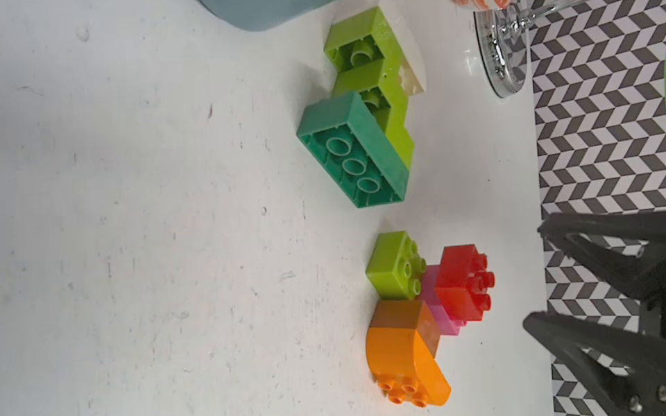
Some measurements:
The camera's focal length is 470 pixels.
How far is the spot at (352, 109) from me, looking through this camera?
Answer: 23.5 cm
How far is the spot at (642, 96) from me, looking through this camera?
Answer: 71.7 cm
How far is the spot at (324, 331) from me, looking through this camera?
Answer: 24.6 cm
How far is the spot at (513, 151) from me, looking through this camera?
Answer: 61.0 cm
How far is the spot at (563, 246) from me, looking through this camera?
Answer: 27.8 cm
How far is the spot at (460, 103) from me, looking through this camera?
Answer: 46.4 cm
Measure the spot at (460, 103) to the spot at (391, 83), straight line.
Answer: 21.6 cm
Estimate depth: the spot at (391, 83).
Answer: 27.0 cm
